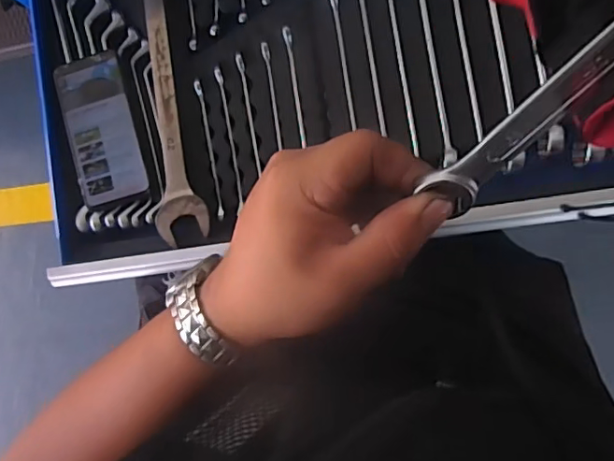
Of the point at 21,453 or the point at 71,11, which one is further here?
the point at 71,11

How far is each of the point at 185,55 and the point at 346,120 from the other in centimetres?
17.8

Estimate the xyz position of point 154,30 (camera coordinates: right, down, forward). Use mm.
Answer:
(-158, -209, 531)

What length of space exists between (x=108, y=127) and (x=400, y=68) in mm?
299

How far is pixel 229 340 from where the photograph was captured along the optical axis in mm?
274

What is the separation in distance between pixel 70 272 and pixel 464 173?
16.75 inches

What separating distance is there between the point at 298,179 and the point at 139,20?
40.3 cm

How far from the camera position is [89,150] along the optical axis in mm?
535

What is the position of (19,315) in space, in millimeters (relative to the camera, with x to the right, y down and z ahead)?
(-812, 243, 1407)

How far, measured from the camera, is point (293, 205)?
23.8 cm

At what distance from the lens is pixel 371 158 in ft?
0.78

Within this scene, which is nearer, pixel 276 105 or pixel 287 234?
pixel 287 234

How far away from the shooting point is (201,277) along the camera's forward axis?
0.944 ft

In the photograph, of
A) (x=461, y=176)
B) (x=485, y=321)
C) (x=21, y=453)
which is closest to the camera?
(x=461, y=176)

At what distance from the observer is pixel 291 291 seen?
9.63 inches

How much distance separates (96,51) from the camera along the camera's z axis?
545 mm

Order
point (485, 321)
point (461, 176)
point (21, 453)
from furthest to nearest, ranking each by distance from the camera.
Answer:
point (485, 321) → point (21, 453) → point (461, 176)

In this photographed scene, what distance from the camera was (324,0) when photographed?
0.53 meters

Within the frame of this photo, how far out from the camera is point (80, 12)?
1.774 ft

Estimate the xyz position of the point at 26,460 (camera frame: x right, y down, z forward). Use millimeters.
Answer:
(-168, 139, 302)

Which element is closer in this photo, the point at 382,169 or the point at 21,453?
the point at 382,169

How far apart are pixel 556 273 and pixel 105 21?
1.720ft

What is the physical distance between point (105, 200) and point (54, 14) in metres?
0.22
